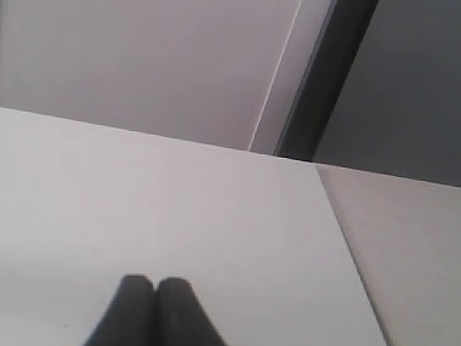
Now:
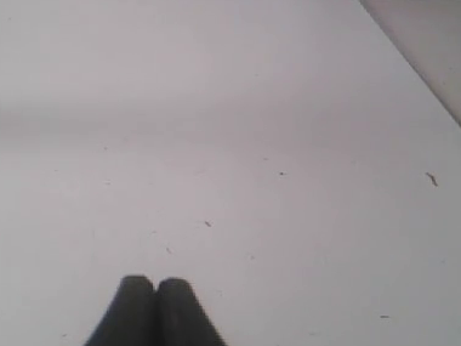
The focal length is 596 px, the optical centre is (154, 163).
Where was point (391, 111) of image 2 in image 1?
[326, 309]
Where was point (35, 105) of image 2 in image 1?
[9, 264]
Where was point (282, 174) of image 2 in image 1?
out of view
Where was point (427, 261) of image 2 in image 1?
out of view
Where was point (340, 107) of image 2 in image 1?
[282, 299]
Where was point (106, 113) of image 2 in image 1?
[72, 282]
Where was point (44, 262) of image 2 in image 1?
out of view
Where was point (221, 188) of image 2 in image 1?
out of view
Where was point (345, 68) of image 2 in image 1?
[293, 253]
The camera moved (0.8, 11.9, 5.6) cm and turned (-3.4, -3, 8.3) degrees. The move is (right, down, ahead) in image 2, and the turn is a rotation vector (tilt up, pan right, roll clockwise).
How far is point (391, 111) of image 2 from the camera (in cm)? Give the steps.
Match in image 1: (326, 309)
Lens distortion: small
With the camera's turn undone = (326, 309) rotated by (3.4, 3, -8.3) degrees = (375, 246)
Shift in y = 246 - 111 = 135 px
Pixels from centre = 246 - 163 = 83 px
Depth = (focal length * move down - pixels from centre * move ahead) / shift = (596 * 11.9 - 83 * 5.6) / 135 = (7092.4 - 464.8) / 135 = 6627.6 / 135 = 49.1 cm
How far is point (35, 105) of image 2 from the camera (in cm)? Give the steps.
Match in image 1: (9, 264)
Lens distortion: small
With the camera's turn undone = (9, 264) rotated by (3.4, 3, -8.3) degrees = (56, 244)
Shift in y = 244 - 105 = 139 px
Pixels from centre = 244 - 163 = 81 px
Depth = (focal length * move down - pixels from centre * move ahead) / shift = (596 * 11.9 - 81 * 5.6) / 139 = (7092.4 - 453.6) / 139 = 6638.8 / 139 = 47.8 cm
